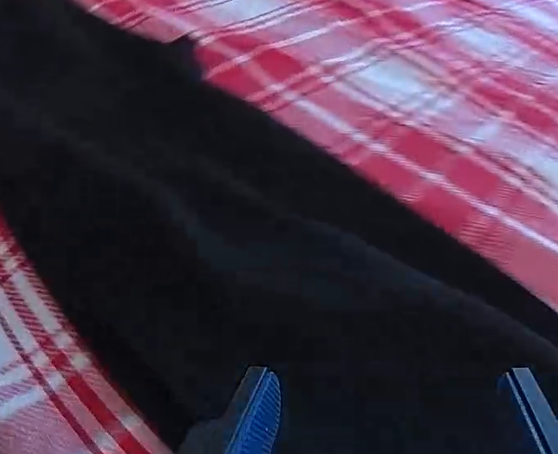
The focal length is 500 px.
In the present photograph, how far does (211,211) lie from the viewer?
240mm

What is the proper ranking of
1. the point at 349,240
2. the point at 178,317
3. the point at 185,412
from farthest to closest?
the point at 349,240 > the point at 178,317 > the point at 185,412

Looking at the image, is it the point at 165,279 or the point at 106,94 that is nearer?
the point at 165,279

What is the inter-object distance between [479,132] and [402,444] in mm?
234

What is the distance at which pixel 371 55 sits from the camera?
0.38 m

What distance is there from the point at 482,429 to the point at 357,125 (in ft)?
0.68

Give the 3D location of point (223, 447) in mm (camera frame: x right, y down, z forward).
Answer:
(-12, 41, 89)

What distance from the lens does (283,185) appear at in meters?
0.25

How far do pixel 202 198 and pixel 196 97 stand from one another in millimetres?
85

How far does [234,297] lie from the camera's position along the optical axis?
207 millimetres

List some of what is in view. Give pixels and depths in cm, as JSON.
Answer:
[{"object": "pants", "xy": [234, 240], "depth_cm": 22.9}]

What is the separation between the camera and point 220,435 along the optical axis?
9.2 cm

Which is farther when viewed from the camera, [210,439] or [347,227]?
[347,227]

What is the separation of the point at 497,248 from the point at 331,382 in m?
0.12

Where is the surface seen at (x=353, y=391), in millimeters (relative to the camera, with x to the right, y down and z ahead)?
(26, 61, 178)

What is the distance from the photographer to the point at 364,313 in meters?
0.20

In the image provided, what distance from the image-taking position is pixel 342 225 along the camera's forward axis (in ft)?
0.78

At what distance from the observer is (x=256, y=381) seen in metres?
0.11
